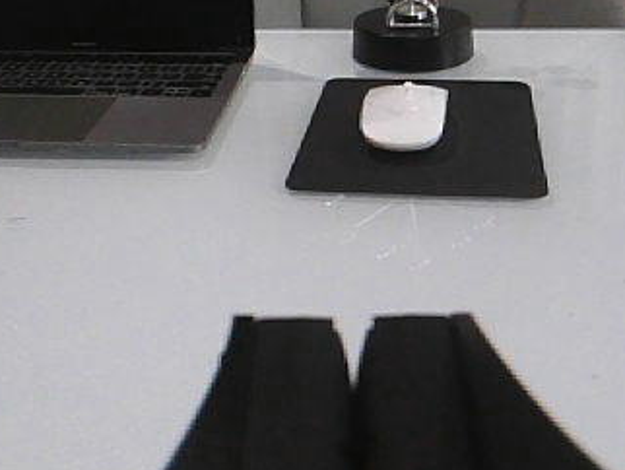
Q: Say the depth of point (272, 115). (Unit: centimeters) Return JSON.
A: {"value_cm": 71.3}
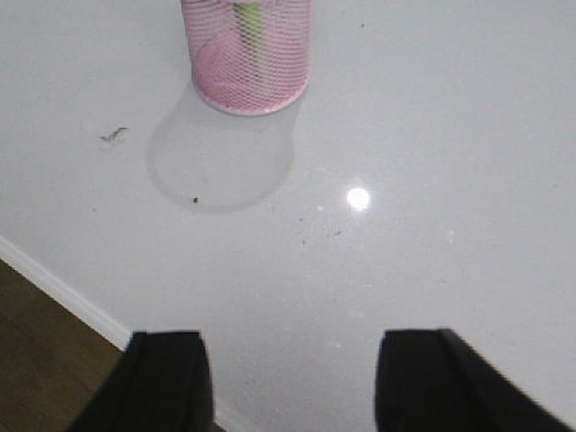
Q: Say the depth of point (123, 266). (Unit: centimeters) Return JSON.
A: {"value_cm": 35.6}
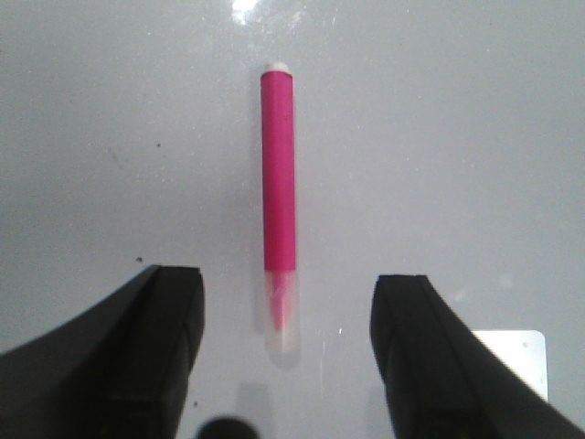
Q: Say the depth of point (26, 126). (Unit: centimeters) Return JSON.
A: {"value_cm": 22.7}
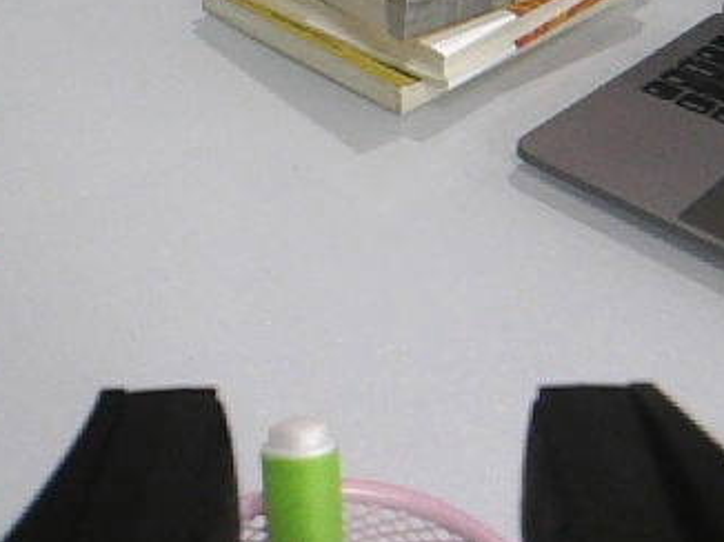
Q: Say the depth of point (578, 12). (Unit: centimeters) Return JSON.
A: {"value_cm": 59.9}
